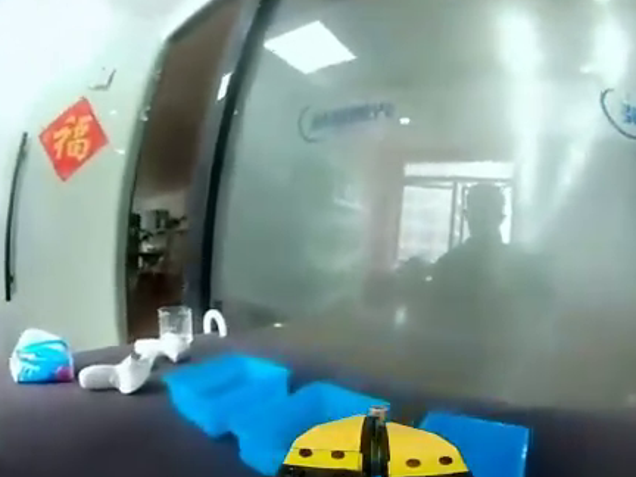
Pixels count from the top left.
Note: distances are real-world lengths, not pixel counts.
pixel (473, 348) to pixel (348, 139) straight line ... 47.8 cm
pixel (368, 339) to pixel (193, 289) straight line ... 55.0 cm
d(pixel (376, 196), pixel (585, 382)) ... 51.2 cm
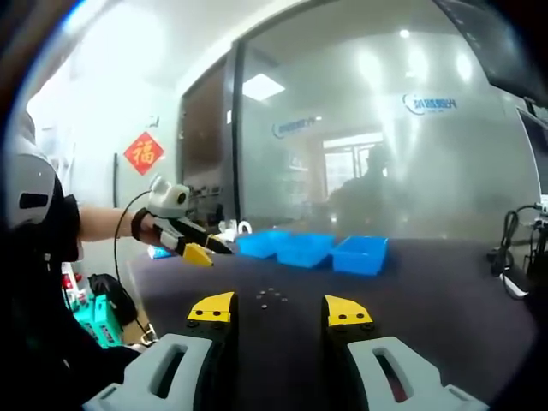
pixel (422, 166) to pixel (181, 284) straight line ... 83.5 cm
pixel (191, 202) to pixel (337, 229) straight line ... 143.9 cm
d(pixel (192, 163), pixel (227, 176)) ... 76.1 cm
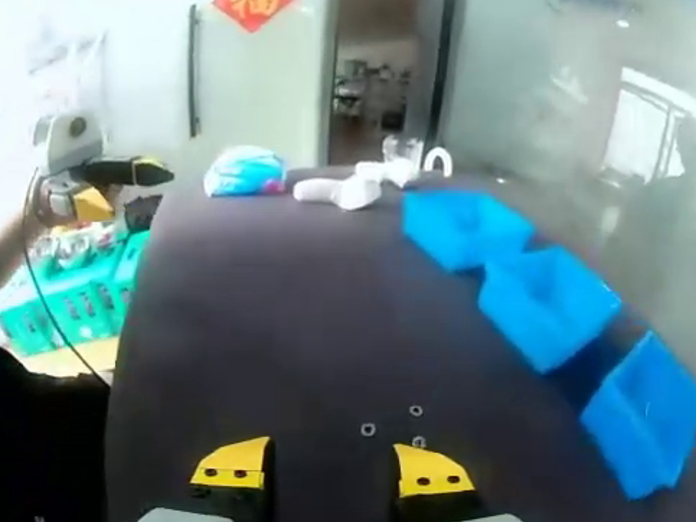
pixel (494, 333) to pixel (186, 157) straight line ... 174.2 cm
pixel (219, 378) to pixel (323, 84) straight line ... 167.0 cm
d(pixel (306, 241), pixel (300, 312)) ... 13.1 cm
